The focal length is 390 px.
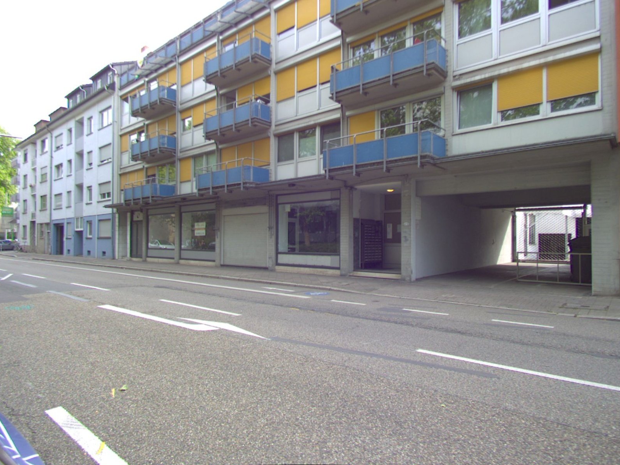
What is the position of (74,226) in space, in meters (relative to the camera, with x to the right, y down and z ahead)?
(-20.65, -0.51, 33.72)

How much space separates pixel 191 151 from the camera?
21.8 metres

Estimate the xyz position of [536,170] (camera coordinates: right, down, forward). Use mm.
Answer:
(6457, -1728, 11082)

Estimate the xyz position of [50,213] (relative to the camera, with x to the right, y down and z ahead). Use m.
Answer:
(-25.59, -1.85, 37.83)

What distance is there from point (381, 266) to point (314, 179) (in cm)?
474

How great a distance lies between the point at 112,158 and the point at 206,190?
14507 mm

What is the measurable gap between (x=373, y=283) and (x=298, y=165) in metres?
6.23

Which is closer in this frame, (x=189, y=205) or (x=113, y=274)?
(x=113, y=274)

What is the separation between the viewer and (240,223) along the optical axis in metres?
18.9

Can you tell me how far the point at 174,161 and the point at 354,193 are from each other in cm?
1272

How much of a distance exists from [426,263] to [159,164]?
57.5ft

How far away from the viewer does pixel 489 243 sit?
19.8 m

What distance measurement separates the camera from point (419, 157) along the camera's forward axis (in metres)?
11.3

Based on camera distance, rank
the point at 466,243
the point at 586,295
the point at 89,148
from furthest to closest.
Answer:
the point at 89,148 > the point at 466,243 > the point at 586,295

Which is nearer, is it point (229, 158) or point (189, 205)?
point (229, 158)

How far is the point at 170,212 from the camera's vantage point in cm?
2321

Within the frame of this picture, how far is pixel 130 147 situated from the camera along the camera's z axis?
24349 mm

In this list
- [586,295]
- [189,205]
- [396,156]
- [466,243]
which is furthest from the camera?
[189,205]

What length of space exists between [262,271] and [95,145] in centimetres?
2178

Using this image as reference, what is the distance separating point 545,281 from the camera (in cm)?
1272

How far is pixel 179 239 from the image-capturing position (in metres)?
22.4

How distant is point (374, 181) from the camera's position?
546 inches

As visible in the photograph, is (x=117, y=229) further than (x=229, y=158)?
Yes
